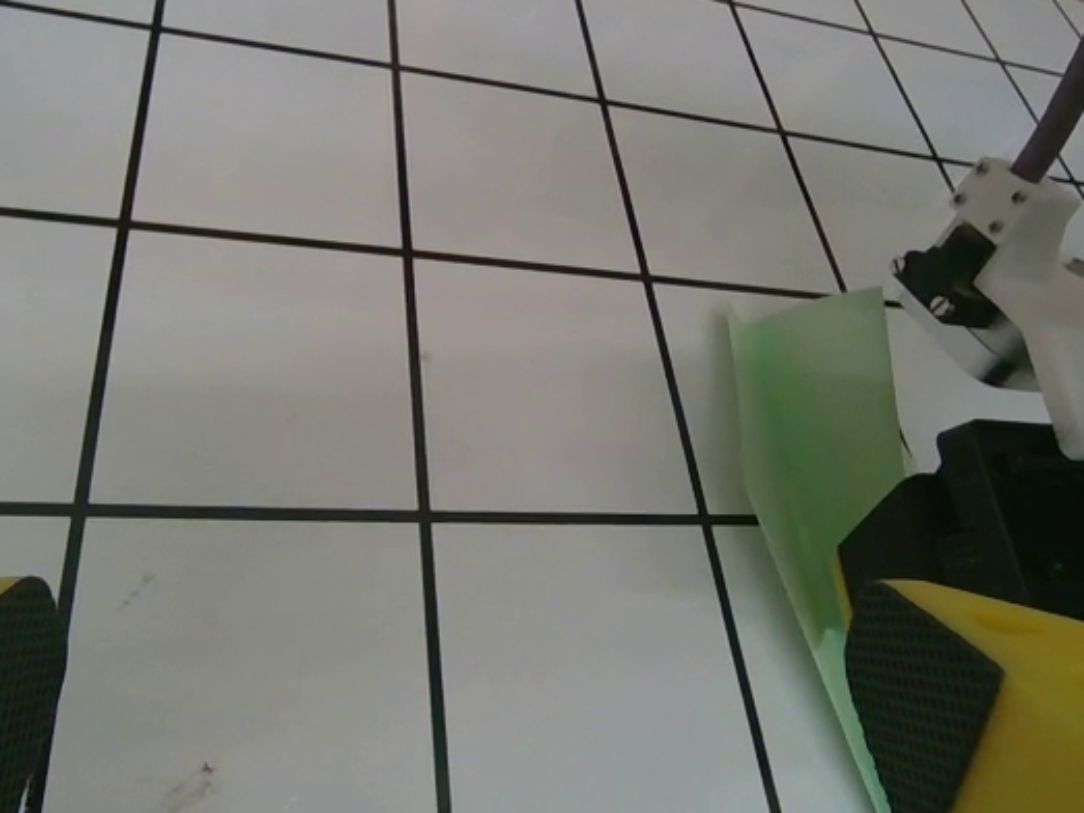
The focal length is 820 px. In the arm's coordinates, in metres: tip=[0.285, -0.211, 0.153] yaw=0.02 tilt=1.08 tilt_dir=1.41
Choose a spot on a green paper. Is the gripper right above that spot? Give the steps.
Green paper: at (823, 455)
Going straight down, the gripper lands at: (281, 753)
Offset right in the image ≈ 0.181 m
Offset up in the image ≈ 0.099 m
Image right, in the arm's axes = (cos(yaw), sin(yaw)) = (cos(0.02), sin(0.02)) = (1.000, 0.020)
Image up, in the arm's axes = (-sin(yaw), cos(yaw)) = (-0.020, 1.000)
Move = offset right · image right + offset up · image up = 0.181 · (1.000, 0.020) + 0.099 · (-0.020, 1.000) = (0.179, 0.103) m
Goal = tip + move = (0.285, -0.211) + (0.179, 0.103) = (0.464, -0.108) m
Distance to move = √(0.179² + 0.103²) = 0.207 m
Lined up (within 0.02 m)? 0.207 ≥ 0.02, so no
